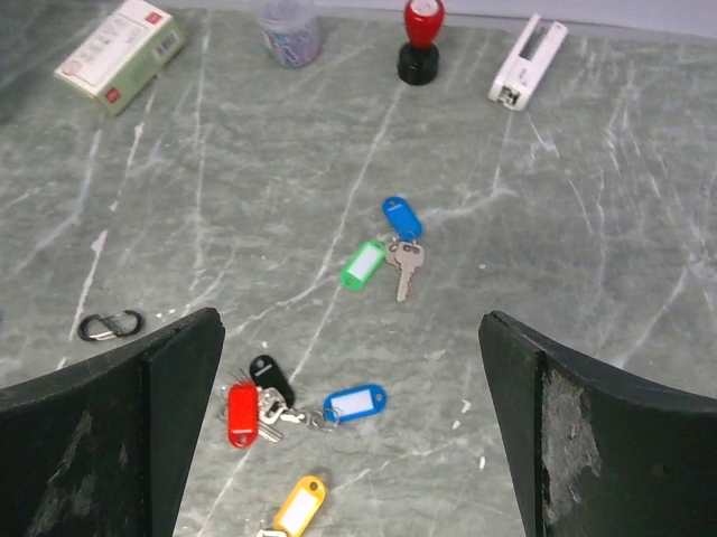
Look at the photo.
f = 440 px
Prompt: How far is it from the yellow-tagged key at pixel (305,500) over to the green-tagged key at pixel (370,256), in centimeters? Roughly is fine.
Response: 19 centimeters

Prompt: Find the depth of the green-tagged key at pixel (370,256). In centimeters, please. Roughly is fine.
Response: 37 centimeters

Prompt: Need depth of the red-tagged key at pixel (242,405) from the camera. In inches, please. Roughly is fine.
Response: 13 inches

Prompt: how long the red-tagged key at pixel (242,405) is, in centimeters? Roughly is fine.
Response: 5 centimeters

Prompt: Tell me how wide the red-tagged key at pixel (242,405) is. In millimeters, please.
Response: 23 millimeters

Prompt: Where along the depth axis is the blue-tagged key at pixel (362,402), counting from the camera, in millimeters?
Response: 335 millimeters

